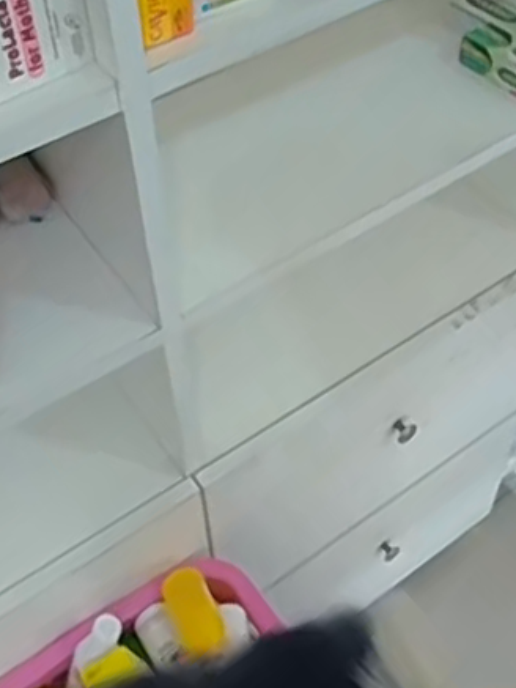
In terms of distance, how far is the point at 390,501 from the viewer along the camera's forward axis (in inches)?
46.46

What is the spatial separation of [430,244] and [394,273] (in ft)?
0.188

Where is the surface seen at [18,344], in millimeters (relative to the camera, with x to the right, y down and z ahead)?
(-182, -1, 673)

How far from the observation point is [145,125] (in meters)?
0.527

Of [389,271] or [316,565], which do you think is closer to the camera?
[389,271]

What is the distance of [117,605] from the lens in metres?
0.864

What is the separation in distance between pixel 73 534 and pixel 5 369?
246mm

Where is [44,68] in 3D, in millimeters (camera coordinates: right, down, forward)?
(-121, -156, 488)

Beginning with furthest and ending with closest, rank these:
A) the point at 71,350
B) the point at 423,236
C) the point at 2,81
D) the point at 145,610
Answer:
the point at 423,236
the point at 145,610
the point at 71,350
the point at 2,81

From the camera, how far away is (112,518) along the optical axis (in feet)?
2.811

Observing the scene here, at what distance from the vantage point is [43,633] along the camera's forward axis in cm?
84.0

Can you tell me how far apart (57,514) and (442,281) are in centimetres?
53.6

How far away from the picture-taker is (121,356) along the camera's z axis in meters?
0.666

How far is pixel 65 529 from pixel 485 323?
48.1cm

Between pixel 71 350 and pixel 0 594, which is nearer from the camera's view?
pixel 71 350

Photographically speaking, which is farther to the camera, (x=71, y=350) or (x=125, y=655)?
(x=125, y=655)

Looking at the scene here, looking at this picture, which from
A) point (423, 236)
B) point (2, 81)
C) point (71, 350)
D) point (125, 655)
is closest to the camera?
point (2, 81)

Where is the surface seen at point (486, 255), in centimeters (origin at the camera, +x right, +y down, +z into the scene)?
(27.6, -10.7, 105.9)

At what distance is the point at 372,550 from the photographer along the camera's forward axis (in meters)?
1.228

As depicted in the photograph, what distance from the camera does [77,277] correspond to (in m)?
0.702

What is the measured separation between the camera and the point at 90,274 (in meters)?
0.703

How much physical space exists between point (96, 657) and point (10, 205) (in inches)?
15.62

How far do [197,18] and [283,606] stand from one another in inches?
35.50
